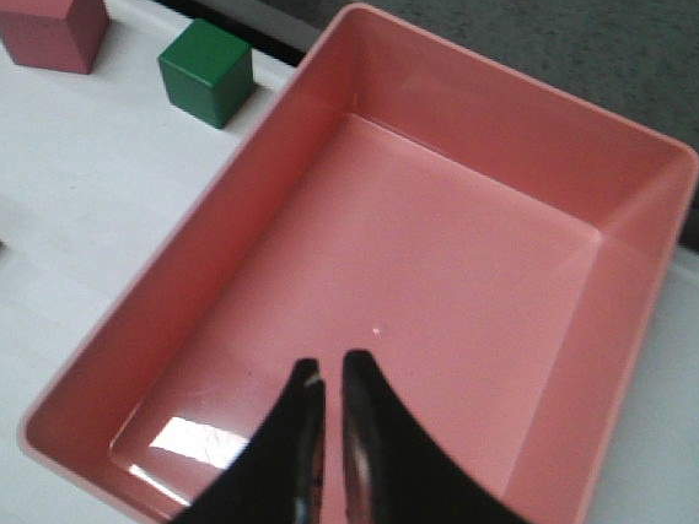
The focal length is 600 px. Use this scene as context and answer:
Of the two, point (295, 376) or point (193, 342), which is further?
point (193, 342)

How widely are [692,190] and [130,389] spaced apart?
33.9 centimetres

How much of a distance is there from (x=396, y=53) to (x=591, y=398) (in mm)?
239

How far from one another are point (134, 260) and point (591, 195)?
1.029 ft

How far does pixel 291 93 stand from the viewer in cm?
35.5

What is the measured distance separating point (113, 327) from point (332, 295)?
0.502 ft

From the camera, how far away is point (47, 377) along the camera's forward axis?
368mm

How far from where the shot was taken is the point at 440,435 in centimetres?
37.7

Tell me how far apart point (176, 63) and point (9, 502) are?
11.41 inches

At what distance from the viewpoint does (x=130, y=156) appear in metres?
0.43

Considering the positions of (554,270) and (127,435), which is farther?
(554,270)

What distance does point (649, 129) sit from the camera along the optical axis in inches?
14.30

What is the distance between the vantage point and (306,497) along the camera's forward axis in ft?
0.23

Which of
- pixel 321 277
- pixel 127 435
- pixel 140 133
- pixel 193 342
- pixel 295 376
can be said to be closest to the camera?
pixel 295 376

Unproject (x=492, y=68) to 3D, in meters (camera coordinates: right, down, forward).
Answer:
(0.087, -0.119, 0.371)

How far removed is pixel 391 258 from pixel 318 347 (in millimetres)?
81

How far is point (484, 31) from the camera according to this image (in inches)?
15.44

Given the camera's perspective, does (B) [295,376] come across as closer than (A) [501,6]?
Yes

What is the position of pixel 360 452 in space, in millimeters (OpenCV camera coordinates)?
(1, 26, 85)

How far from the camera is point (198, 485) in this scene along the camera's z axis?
13.77 inches

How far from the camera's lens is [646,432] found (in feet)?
1.29

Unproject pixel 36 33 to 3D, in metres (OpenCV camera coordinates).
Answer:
(-0.224, -0.163, 0.423)

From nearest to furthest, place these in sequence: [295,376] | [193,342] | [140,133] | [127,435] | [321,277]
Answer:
1. [295,376]
2. [127,435]
3. [193,342]
4. [321,277]
5. [140,133]
